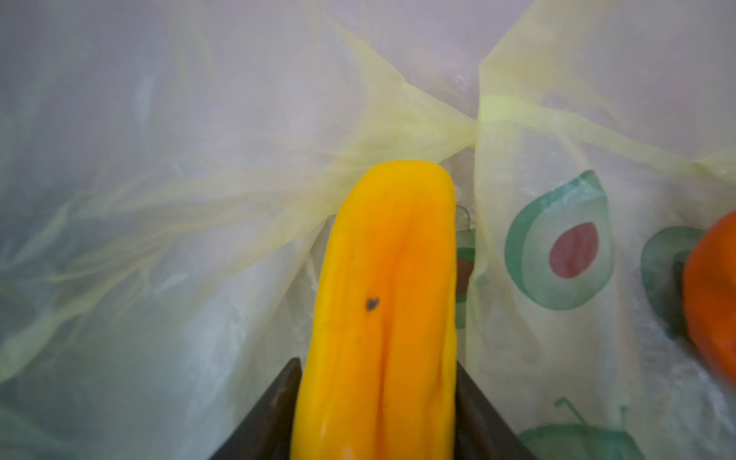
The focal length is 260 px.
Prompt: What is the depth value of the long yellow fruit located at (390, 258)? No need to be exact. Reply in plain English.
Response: It's about 81 mm away.

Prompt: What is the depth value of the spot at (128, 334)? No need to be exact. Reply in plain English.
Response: It's about 120 mm away.

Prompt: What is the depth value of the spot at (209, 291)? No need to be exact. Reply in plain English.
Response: It's about 126 mm away.

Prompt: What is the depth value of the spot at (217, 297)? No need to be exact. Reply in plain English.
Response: It's about 125 mm away.

